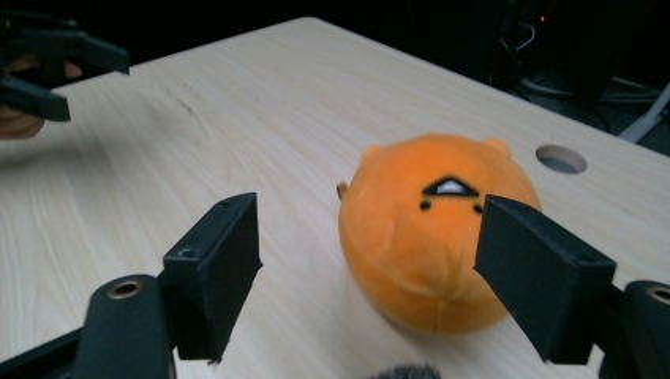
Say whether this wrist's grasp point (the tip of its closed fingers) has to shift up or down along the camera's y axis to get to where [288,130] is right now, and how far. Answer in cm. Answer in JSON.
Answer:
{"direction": "up", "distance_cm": 7.6}

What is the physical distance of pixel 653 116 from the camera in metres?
1.45

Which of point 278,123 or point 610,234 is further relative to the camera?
point 278,123

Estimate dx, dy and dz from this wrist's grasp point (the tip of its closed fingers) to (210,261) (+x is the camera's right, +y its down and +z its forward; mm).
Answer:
(-32, 7, -47)

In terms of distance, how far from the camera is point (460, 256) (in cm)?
16.2

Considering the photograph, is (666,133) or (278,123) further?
(666,133)

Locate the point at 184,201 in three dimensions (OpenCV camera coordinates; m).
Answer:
(-0.142, 0.011, 0.324)

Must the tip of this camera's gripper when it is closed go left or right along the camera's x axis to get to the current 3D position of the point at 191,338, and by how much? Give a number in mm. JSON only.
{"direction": "left", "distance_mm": 37}

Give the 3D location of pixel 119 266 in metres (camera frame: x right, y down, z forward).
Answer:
(-0.172, 0.061, 0.272)

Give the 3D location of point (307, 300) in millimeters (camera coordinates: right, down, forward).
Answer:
(-20, 81, 249)

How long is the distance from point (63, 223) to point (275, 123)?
0.23m

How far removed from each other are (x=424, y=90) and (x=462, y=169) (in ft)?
1.02

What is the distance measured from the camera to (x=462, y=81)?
487mm

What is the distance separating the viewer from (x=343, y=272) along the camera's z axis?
0.27 meters

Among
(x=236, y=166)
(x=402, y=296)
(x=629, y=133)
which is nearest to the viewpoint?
(x=402, y=296)

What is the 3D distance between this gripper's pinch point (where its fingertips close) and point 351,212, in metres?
0.10

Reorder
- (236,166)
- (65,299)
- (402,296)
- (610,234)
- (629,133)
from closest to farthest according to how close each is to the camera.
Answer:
1. (402,296)
2. (65,299)
3. (610,234)
4. (236,166)
5. (629,133)

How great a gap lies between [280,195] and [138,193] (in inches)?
5.48

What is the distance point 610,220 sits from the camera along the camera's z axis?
299mm

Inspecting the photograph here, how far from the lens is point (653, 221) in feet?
0.97

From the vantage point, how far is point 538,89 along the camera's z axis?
171.1 centimetres

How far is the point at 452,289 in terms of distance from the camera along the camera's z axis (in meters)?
0.16

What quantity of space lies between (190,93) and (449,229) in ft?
1.40

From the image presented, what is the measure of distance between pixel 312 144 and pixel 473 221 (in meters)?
0.24

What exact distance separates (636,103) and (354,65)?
1.84 meters

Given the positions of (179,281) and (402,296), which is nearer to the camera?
(179,281)

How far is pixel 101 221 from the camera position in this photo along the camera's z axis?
1.004 feet
